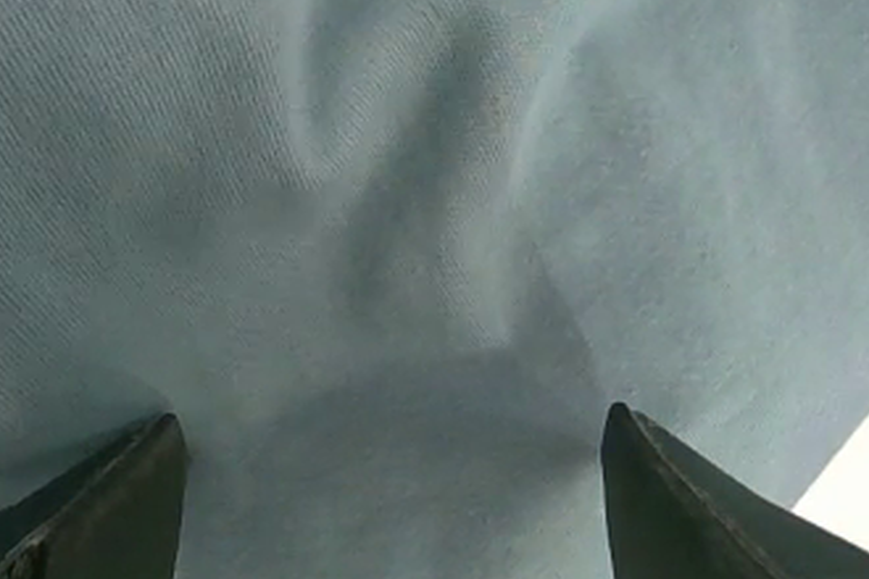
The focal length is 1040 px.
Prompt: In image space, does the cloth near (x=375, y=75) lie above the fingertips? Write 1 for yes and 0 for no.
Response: 1.

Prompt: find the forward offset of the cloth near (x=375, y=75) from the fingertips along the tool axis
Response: 0.032 m in the pointing direction.

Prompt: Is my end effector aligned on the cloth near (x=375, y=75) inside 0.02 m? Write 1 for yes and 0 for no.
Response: 0

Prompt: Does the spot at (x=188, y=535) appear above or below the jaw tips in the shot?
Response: In the shot, the spot at (x=188, y=535) is below the jaw tips.

